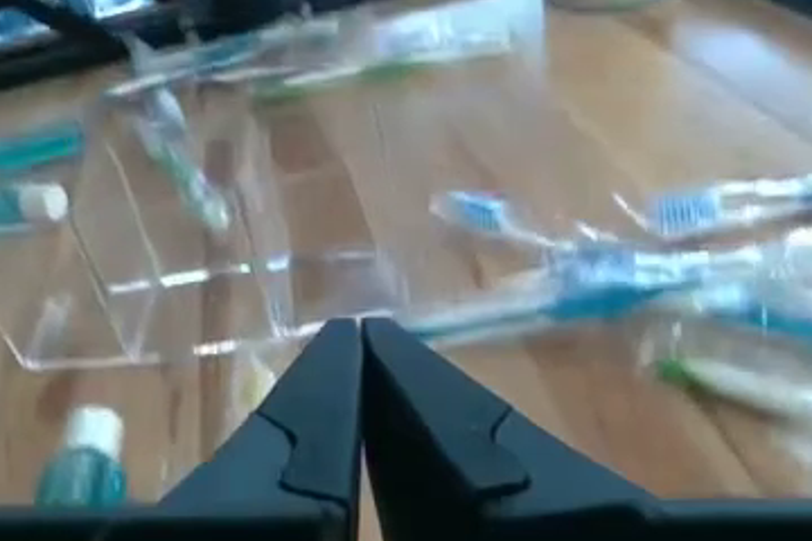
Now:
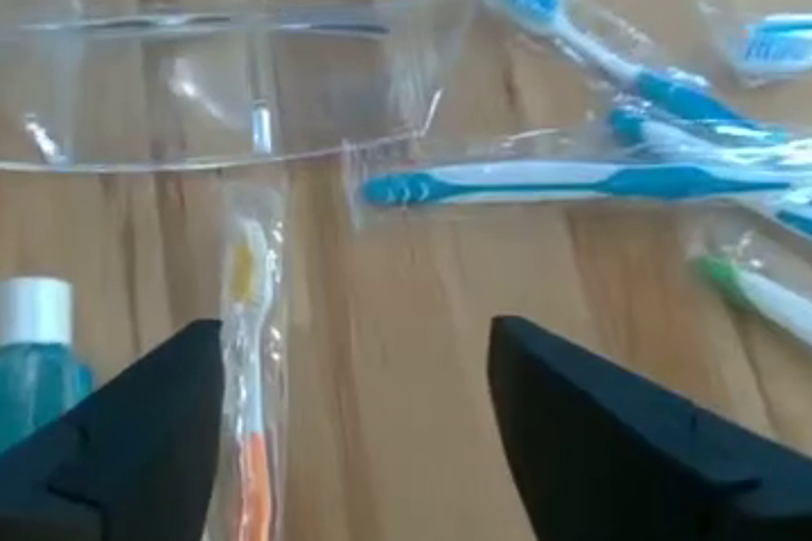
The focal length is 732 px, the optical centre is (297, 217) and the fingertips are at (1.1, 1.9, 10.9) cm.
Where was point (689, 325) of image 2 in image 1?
[659, 418]
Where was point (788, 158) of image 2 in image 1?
[699, 267]
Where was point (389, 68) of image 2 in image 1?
[379, 274]
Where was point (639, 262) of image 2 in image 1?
[602, 373]
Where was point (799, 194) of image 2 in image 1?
[721, 293]
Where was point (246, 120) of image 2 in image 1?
[269, 316]
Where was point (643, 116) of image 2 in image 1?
[575, 264]
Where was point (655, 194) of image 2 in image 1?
[590, 312]
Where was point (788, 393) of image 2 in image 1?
[765, 458]
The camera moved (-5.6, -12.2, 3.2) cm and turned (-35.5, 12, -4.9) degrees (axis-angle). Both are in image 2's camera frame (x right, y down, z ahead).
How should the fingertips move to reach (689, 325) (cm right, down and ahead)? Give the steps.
In image 1: (659, 418)
Lens distortion: small
With the camera's turn undone = (659, 418) rotated by (35.5, -12, 4.9) degrees = (487, -27)
Disparity in y = -27 - 325 = -352 px
Pixels from centre = -27 - 217 = -244 px
Depth = (focal length * move down - pixels from centre * move ahead) / disparity = (732 * (-12.2) - (-244) * 3.2) / (-352) = (-8930.4 - (-780.8)) / (-352) = -8149.6 / (-352) = 23.2 cm
Right of the camera = (x - centre x) * depth / focal length = (689 - 297) * 23.2 / 732 = 12.4 cm
Down from the camera = (y - centre y) * depth / focal length = (325 - 217) * 23.2 / 732 = 3.4 cm
From the fingertips = (right, down, depth) - fingertips = (12.4, 3.4, 23.2) - (1.1, 1.9, 10.9) = (11.3, 1.5, 12.3) cm
Would the fingertips close on that exact spot? no
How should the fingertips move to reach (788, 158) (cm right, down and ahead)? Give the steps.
In image 1: (699, 267)
Lens distortion: small
With the camera's turn undone = (699, 267) rotated by (35.5, -12, 4.9) degrees = (571, -182)
Disparity in y = -182 - 158 = -340 px
Pixels from centre = -182 - 217 = -399 px
Depth = (focal length * move down - pixels from centre * move ahead) / disparity = (732 * (-12.2) - (-399) * 3.2) / (-340) = (-8930.4 - (-1276.8)) / (-340) = -7653.6 / (-340) = 22.5 cm
Right of the camera ≈ 15.3 cm
Down from the camera ≈ -1.8 cm
From the fingertips = (right, down, depth) - fingertips = (15.3, -1.8, 22.5) - (1.1, 1.9, 10.9) = (14.2, -3.7, 11.6) cm
Would the fingertips close on that exact spot? no
